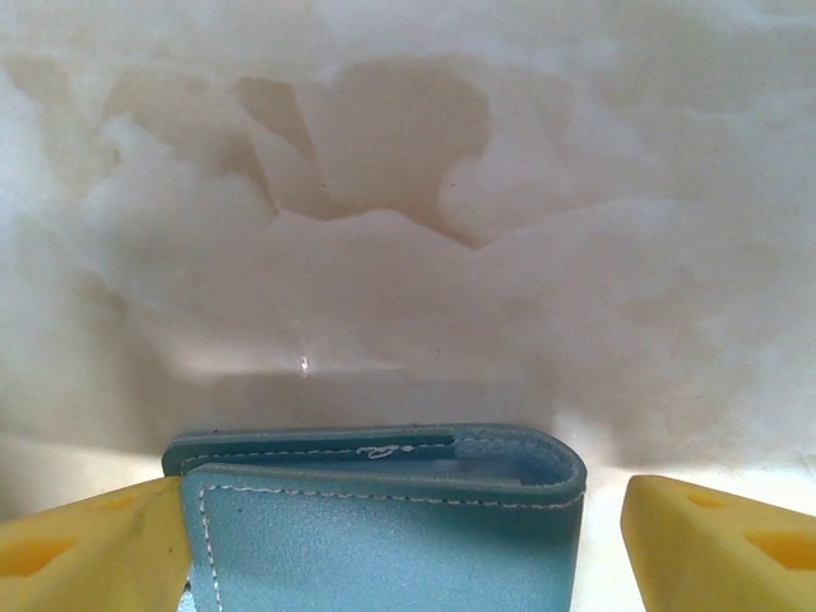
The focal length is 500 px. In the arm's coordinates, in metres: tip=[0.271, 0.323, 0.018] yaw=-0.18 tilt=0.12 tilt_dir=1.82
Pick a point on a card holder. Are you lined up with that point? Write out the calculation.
Card holder: pixel (446, 517)
Going straight down, the gripper lands at: (411, 500)
Gap right in the image ≈ 0.006 m
Gap up in the image ≈ 0.004 m
Image right, in the arm's axes = (cos(yaw), sin(yaw)) = (cos(-0.18), sin(-0.18)) = (0.984, -0.179)
Image up, in the arm's axes = (-sin(yaw), cos(yaw)) = (0.179, 0.984)
Move = gap right × image right + gap up × image up = 0.006 × (0.984, -0.179) + 0.004 × (0.179, 0.984) = (0.007, 0.003) m
Goal = tip + move = (0.271, 0.323) + (0.007, 0.003) = (0.278, 0.326) m
Length of the move = √(0.007² + 0.003²) = 0.008 m
Lined up (within 0.02 m)? 0.008 < 0.02, so yes
